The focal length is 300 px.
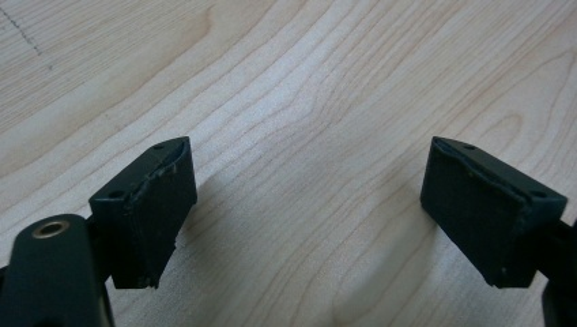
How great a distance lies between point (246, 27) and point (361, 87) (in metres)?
0.059

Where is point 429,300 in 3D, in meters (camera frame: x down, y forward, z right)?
(0.041, 0.089, 0.043)

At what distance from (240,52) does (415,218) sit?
0.319 ft

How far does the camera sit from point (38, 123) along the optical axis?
0.114m

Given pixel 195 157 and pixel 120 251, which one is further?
pixel 195 157

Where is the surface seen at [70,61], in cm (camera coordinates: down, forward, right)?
(-4.4, 12.6, -9.4)

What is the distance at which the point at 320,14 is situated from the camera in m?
0.138

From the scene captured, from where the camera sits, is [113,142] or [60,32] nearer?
[113,142]

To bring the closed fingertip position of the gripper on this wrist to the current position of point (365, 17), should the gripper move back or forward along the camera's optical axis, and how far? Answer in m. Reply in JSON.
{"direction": "forward", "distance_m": 0.030}

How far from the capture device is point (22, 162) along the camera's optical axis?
10.7 cm

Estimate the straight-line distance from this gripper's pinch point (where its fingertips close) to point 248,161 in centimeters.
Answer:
2.0

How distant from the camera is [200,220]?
0.324 feet

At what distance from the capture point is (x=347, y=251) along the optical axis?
0.095 meters

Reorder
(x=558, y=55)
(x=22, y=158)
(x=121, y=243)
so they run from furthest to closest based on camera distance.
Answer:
(x=558, y=55)
(x=22, y=158)
(x=121, y=243)

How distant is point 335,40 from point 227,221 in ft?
0.299

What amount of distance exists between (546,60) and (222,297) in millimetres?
162

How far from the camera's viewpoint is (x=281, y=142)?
4.36 inches

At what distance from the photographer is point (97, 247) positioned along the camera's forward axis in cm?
6.0

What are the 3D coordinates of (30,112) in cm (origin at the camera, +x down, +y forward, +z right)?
(-2.0, 11.6, -10.2)

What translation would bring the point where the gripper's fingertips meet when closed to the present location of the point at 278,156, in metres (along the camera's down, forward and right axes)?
(0.002, 0.001, -0.009)

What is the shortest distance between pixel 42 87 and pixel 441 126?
0.161 m

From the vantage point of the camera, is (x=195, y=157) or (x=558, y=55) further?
(x=558, y=55)

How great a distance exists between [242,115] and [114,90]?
0.179 ft

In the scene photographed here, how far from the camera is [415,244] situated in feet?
0.314

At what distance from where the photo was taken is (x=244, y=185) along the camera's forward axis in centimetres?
10.4

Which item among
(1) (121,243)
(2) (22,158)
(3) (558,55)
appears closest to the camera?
(1) (121,243)

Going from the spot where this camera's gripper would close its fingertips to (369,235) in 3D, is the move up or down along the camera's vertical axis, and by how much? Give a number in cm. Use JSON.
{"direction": "down", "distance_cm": 2.8}
